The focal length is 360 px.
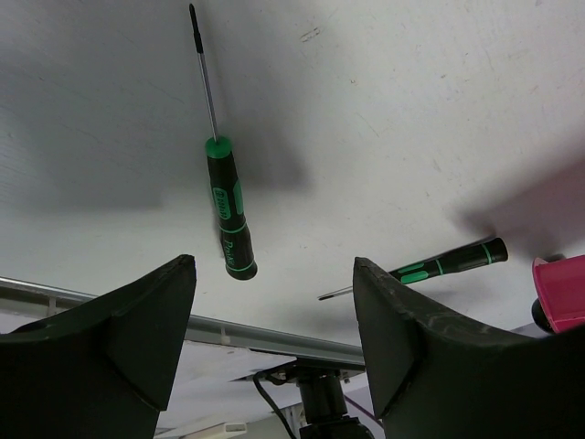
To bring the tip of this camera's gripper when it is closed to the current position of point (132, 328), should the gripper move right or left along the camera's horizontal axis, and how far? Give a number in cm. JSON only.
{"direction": "left", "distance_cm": 3.3}

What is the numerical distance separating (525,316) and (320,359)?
12.23 inches

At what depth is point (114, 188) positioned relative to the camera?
0.497 feet

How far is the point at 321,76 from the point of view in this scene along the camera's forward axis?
0.124 m

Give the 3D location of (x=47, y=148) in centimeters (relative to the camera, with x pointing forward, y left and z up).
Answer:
(12.8, 8.6, 2.7)

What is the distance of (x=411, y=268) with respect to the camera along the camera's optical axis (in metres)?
0.279

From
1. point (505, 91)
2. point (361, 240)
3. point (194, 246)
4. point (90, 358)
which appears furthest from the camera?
point (361, 240)

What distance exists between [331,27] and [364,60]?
1.8 centimetres

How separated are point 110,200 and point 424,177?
0.503ft

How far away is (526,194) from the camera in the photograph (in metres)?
0.221

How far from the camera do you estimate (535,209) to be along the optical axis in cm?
24.0

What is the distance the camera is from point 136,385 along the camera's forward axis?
0.304 feet

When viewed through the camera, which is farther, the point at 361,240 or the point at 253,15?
the point at 361,240

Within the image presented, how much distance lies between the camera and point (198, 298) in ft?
0.852

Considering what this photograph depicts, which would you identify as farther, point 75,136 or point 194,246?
point 194,246

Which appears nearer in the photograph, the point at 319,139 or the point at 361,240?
the point at 319,139

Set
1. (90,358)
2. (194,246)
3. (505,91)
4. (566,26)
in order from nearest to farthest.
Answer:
(90,358) < (566,26) < (505,91) < (194,246)

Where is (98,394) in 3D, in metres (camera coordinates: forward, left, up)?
(0.074, 0.039, -0.036)

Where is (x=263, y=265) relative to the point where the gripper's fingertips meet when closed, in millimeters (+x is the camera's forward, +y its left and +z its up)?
(86, 9, -11)

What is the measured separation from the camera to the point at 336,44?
115mm

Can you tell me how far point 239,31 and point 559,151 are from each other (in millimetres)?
180

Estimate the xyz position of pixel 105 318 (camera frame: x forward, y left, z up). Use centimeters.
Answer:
(8.1, 4.1, -2.2)

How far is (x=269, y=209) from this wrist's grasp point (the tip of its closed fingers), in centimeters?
4.2

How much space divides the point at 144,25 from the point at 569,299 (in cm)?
22.0

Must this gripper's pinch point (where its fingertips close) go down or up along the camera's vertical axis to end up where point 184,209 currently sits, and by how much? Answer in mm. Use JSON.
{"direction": "up", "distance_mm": 23}

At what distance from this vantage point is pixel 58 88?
0.110m

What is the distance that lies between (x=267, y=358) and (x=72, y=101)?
0.373 m
